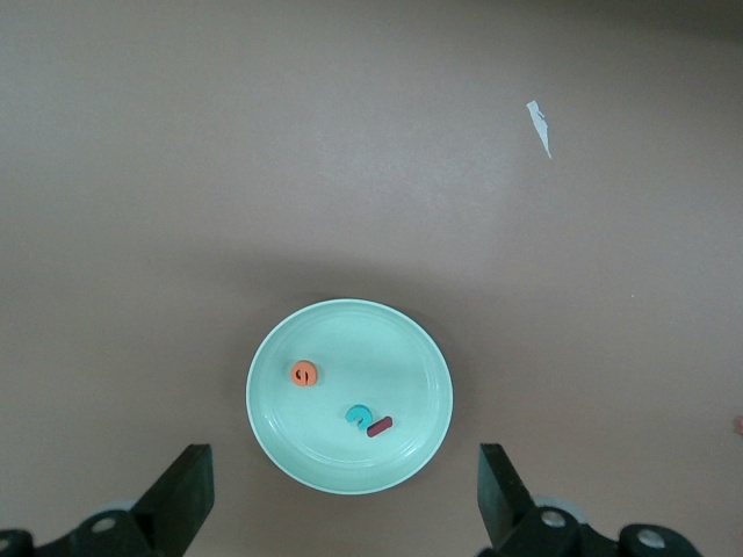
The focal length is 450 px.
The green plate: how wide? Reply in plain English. Close to 197 mm.
